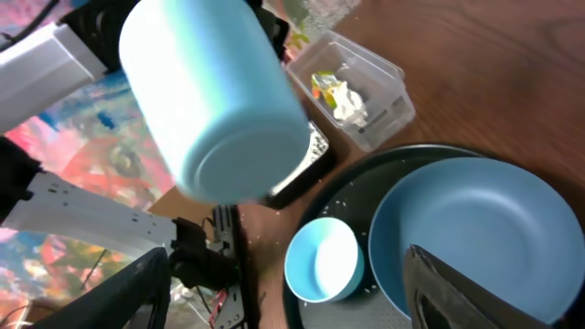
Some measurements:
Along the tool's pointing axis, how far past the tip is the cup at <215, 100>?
3.8 centimeters

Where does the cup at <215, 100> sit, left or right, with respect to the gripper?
left

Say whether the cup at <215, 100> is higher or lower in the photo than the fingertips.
higher

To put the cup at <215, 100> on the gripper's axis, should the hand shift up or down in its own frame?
up

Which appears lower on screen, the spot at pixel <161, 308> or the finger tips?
the spot at pixel <161, 308>

